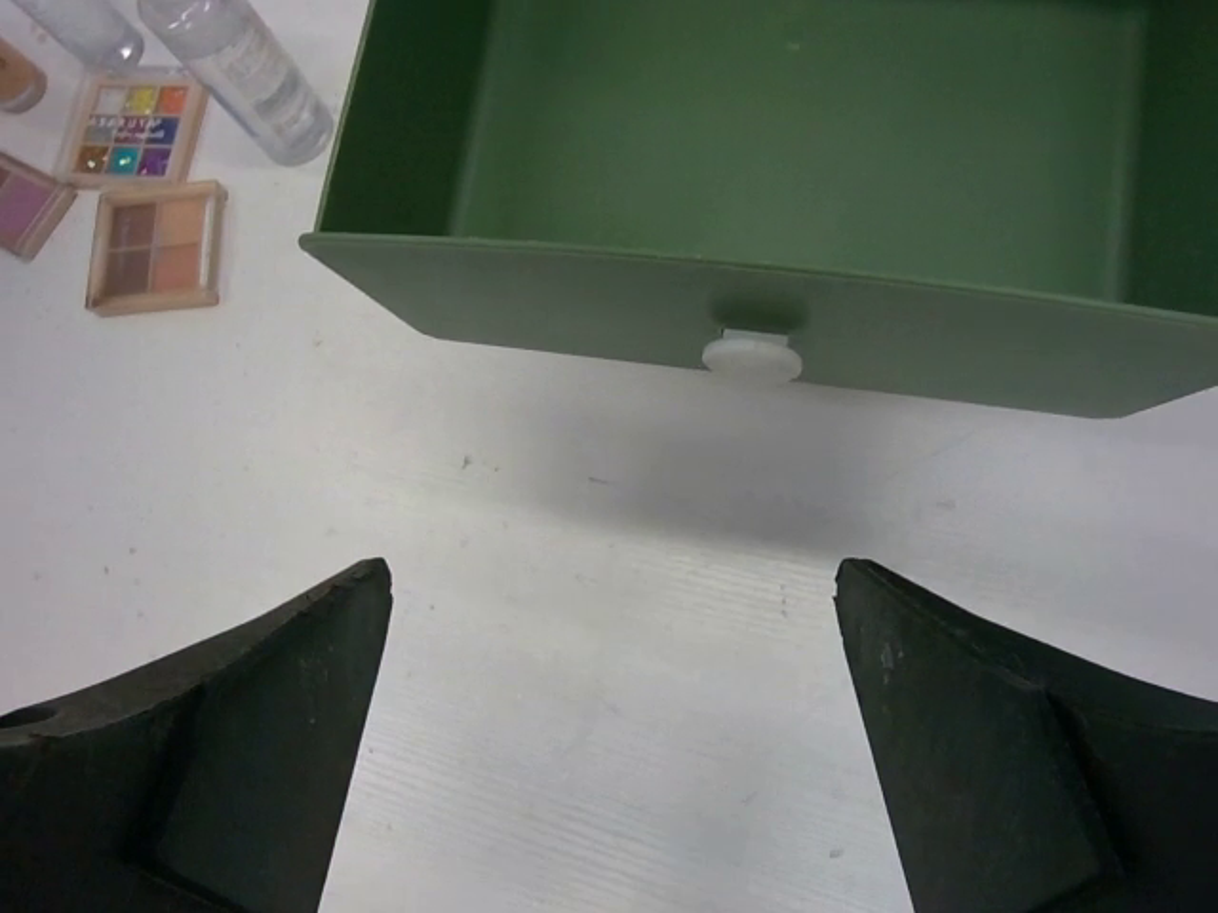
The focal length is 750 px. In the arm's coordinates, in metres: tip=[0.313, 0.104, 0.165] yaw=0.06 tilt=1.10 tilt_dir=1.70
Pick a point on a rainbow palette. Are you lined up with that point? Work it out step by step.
Rainbow palette: at (137, 118)
Going straight down, the gripper lands at: (668, 621)
Error right in the picture: about -0.285 m
Error up in the picture: about 0.273 m
Picture right, in the arm's axes = (cos(yaw), sin(yaw)) = (cos(0.06), sin(0.06)) = (0.998, 0.060)
Picture up, in the arm's axes = (-sin(yaw), cos(yaw)) = (-0.060, 0.998)
Move = error right * picture right + error up * picture up = -0.285 * (0.998, 0.060) + 0.273 * (-0.060, 0.998) = (-0.301, 0.255) m
Goal = tip + move = (0.313, 0.104) + (-0.301, 0.255) = (0.012, 0.359) m
Length of the move = sqrt((-0.301)^2 + 0.255^2) = 0.394 m
Lined up (within 0.02 m)? 0.394 >= 0.02, so no
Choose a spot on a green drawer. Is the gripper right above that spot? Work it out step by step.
Green drawer: at (958, 194)
Going straight down, the gripper lands at: (668, 621)
Error right in the picture: about 0.088 m
Error up in the picture: about 0.102 m
Picture right, in the arm's axes = (cos(yaw), sin(yaw)) = (cos(0.06), sin(0.06)) = (0.998, 0.060)
Picture up, in the arm's axes = (-sin(yaw), cos(yaw)) = (-0.060, 0.998)
Move = error right * picture right + error up * picture up = 0.088 * (0.998, 0.060) + 0.102 * (-0.060, 0.998) = (0.082, 0.107) m
Goal = tip + move = (0.313, 0.104) + (0.082, 0.107) = (0.395, 0.211) m
Length of the move = sqrt(0.082^2 + 0.107^2) = 0.135 m
Lined up (within 0.02 m)? 0.135 >= 0.02, so no
